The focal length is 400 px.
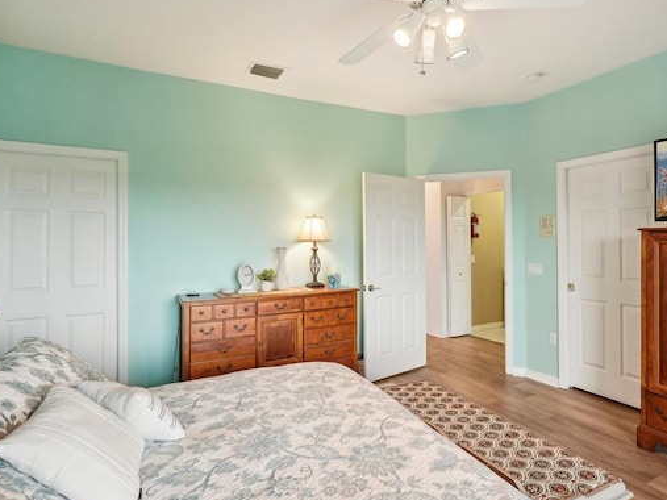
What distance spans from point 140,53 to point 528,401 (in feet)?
13.0

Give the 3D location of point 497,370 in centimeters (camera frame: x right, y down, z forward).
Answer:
(168, 123, 402)

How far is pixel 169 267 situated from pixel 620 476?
3.33 m

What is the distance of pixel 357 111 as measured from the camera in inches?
161

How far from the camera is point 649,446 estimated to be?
7.88 ft

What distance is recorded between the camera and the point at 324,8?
2324mm

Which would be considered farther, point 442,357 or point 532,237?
point 442,357

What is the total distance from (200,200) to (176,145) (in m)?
0.47

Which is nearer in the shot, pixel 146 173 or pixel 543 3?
pixel 543 3

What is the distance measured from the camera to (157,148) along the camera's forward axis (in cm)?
329

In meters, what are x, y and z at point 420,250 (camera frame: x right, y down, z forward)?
(0.91, 0.01, 4.14)

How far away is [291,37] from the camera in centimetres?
268

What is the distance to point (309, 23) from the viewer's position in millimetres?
2487

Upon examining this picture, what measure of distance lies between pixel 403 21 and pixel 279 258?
2270mm

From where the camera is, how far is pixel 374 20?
243 centimetres

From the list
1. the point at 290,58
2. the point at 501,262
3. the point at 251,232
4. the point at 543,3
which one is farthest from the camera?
the point at 501,262

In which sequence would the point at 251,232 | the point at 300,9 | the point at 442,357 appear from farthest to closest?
the point at 442,357 → the point at 251,232 → the point at 300,9

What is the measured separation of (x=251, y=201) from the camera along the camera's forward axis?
11.9 ft

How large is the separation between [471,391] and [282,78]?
3.11 metres

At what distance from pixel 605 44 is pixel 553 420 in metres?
2.67

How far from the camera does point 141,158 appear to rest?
10.6 feet

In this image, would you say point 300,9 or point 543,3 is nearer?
point 543,3

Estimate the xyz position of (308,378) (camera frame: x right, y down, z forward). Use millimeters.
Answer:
(-121, 643, 2036)
